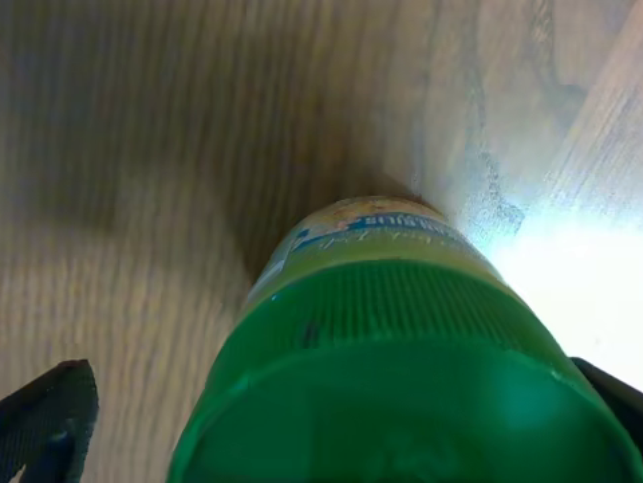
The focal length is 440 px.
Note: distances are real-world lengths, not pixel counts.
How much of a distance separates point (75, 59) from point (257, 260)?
0.077 metres

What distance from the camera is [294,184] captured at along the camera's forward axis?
12.9cm

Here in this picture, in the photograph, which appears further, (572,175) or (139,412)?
(139,412)

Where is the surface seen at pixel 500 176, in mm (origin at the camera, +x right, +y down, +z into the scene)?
(52, -19, 124)

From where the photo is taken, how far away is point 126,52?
122 mm

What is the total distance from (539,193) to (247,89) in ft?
0.293

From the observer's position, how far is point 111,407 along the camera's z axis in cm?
15.7

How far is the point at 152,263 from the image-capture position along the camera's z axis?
0.458 feet

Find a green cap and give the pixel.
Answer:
(375,350)

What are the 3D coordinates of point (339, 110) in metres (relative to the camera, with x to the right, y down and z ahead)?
(0.005, -0.037, 0.122)

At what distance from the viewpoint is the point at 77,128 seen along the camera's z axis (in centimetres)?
12.9

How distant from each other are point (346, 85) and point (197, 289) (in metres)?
0.078

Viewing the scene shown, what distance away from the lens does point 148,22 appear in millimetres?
120

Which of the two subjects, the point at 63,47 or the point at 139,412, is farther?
the point at 139,412

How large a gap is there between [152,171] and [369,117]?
0.217 feet

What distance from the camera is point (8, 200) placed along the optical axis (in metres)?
0.137

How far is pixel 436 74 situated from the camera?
0.386 ft
